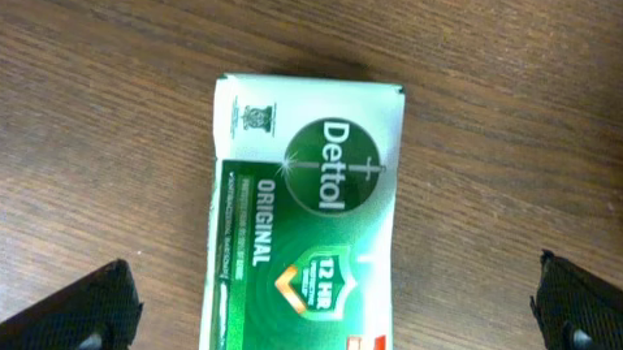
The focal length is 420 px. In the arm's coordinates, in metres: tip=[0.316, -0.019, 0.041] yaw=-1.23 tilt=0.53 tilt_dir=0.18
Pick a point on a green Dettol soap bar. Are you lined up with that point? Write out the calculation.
Green Dettol soap bar: pixel (297, 296)
Where the gripper would land: (329, 259)
Offset right in the picture: about -0.009 m
Offset up in the picture: about -0.010 m
Picture right, in the arm's axes = (cos(yaw), sin(yaw)) = (cos(-1.23), sin(-1.23)) = (0.334, -0.942)
Picture up, in the arm's axes = (-sin(yaw), cos(yaw)) = (0.942, 0.334)
Move = offset right * picture right + offset up * picture up = -0.009 * (0.334, -0.942) + (-0.010) * (0.942, 0.334) = (-0.012, 0.005) m
New position = tip + move = (0.316, -0.019) + (-0.012, 0.005) = (0.304, -0.014) m
Length of the move = sqrt((-0.012)^2 + 0.005^2) = 0.013 m
Lined up (within 0.02 m)? 0.013 < 0.02, so yes
